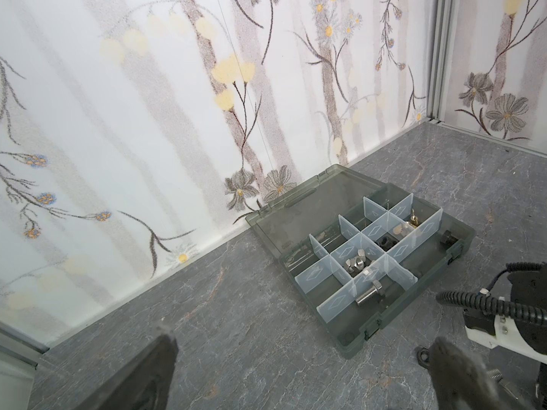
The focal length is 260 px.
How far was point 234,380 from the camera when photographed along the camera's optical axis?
386 millimetres

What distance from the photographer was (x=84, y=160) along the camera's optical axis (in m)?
0.470

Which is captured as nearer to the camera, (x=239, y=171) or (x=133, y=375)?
(x=133, y=375)

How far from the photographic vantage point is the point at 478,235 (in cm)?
43.5

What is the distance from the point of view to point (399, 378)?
0.327 m

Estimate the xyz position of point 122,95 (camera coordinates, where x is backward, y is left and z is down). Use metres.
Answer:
(-0.448, 0.248, -0.170)

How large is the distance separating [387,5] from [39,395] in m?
1.014

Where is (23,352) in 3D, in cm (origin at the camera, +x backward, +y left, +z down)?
(-52.7, 46.0, 25.6)

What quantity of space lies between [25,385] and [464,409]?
70.5 centimetres

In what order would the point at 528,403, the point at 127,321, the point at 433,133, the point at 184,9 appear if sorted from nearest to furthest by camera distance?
the point at 528,403 → the point at 184,9 → the point at 127,321 → the point at 433,133

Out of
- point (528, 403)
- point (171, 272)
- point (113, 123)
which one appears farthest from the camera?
point (171, 272)

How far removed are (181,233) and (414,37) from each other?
30.77 inches

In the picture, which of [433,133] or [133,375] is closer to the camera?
[133,375]

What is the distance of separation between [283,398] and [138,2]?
1.900ft

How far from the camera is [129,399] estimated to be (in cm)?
7.7

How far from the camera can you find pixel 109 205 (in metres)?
0.517

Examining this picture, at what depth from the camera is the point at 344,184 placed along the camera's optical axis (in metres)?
0.643

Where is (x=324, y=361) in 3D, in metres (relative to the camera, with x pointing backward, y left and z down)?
(-0.368, -0.076, 0.214)

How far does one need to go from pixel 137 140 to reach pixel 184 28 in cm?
20.1

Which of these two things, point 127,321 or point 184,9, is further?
point 127,321

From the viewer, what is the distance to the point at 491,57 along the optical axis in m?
0.592

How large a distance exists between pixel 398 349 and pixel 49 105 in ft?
2.025

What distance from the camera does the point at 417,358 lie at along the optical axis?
0.336 m
